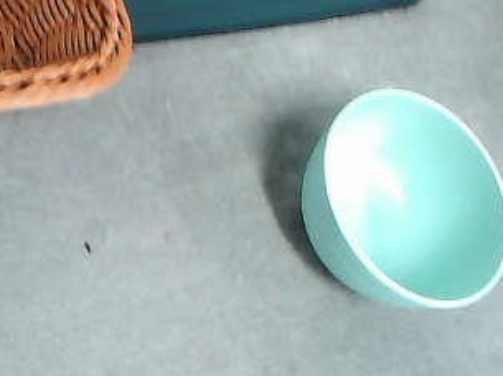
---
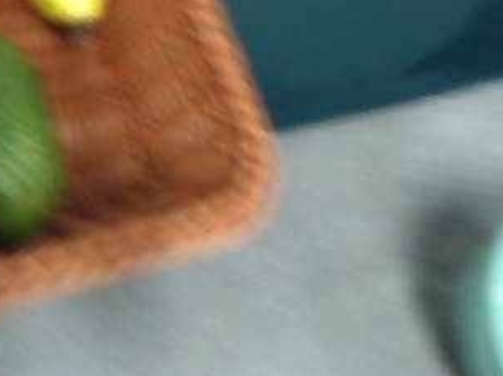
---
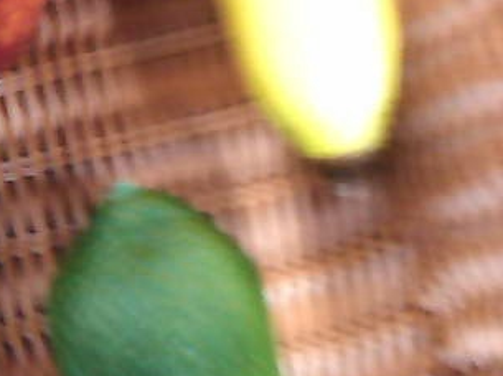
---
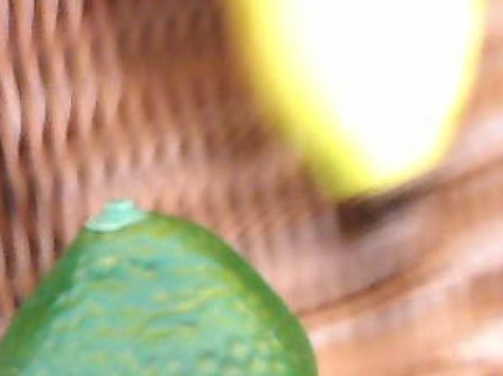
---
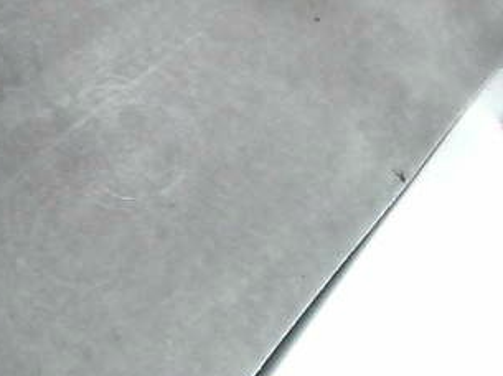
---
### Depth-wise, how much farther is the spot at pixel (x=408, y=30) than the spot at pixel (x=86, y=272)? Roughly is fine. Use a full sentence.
Compared with the spot at pixel (x=86, y=272), the spot at pixel (x=408, y=30) is farther from the lens by 179 mm.

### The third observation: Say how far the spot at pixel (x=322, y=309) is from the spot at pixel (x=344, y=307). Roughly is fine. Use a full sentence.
The real-world distance between the spot at pixel (x=322, y=309) and the spot at pixel (x=344, y=307) is approximately 6 mm.

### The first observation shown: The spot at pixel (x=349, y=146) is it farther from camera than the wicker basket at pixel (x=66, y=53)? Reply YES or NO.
YES

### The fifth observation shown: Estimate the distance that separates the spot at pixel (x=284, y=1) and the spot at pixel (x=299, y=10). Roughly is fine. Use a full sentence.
Measured in 3D, the distance from the spot at pixel (x=284, y=1) to the spot at pixel (x=299, y=10) is 11 mm.

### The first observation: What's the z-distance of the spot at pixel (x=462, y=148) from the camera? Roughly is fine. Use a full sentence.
The spot at pixel (x=462, y=148) appears at a camera distance of 443 mm.

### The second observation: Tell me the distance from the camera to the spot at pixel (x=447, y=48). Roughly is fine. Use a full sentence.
In camera coordinates, the spot at pixel (x=447, y=48) has a depth of 434 mm.

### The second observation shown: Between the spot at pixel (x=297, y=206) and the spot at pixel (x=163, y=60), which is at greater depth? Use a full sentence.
Measured from the camera, the farther of the spot at pixel (x=297, y=206) and the spot at pixel (x=163, y=60) is the spot at pixel (x=297, y=206).

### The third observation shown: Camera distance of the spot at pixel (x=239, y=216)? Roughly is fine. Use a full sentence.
The spot at pixel (x=239, y=216) is at a depth of 203 mm.

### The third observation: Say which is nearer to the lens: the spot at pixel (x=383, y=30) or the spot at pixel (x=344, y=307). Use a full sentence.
Checking the spot at pixel (x=383, y=30) against the spot at pixel (x=344, y=307), the one with less depth is the spot at pixel (x=383, y=30).

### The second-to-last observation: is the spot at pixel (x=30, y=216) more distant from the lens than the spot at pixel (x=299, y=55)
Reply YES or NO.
YES

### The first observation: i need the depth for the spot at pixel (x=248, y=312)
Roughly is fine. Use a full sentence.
Seen from the camera, the spot at pixel (x=248, y=312) lies at a depth of 388 mm.

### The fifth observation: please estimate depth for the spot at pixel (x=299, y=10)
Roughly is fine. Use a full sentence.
The spot at pixel (x=299, y=10) has a depth from the camera of 464 mm.

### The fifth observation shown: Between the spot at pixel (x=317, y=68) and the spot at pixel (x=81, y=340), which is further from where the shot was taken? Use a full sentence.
When the spot at pixel (x=81, y=340) and the spot at pixel (x=317, y=68) are compared by camera distance, the farther is the spot at pixel (x=317, y=68).

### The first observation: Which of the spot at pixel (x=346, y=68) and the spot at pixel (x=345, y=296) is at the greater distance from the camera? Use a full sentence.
Between the spot at pixel (x=346, y=68) and the spot at pixel (x=345, y=296), the more distant from the lens is the spot at pixel (x=346, y=68).

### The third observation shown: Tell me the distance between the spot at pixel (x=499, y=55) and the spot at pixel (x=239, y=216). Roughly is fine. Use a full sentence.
The spot at pixel (x=499, y=55) and the spot at pixel (x=239, y=216) sit about 74 mm from each other.

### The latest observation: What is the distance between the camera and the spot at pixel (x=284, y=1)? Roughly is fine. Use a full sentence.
Judging by eye, the spot at pixel (x=284, y=1) is 460 mm from the camera.

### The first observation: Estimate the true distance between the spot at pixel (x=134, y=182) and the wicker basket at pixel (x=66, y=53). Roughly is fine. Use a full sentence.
Going straight from the spot at pixel (x=134, y=182) to the wicker basket at pixel (x=66, y=53) covers 76 mm.

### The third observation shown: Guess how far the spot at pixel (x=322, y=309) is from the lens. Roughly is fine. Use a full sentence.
The photo places the spot at pixel (x=322, y=309) at a depth of 203 mm.

